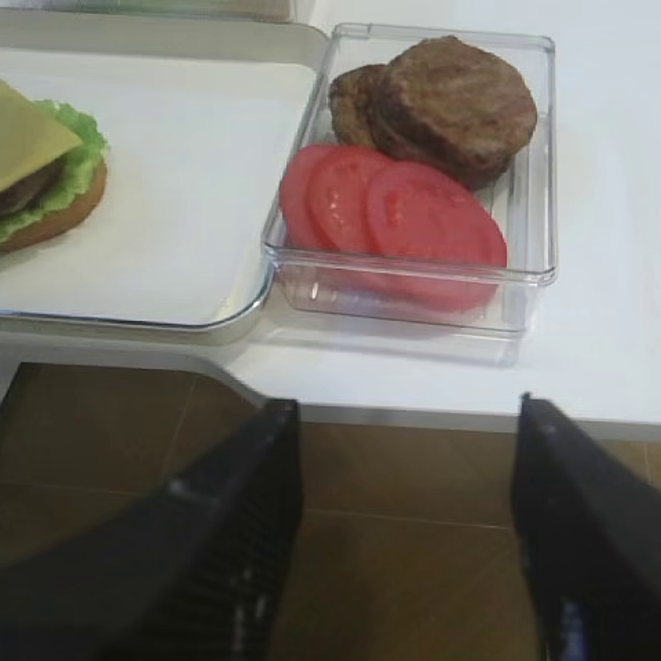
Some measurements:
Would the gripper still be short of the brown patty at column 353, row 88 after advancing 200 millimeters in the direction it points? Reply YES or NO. YES
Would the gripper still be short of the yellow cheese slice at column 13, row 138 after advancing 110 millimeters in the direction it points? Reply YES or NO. YES
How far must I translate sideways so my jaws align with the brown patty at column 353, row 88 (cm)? left: 3.1 centimeters
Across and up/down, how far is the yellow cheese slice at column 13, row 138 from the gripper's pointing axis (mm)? left: 204 millimeters, then up: 27 millimeters
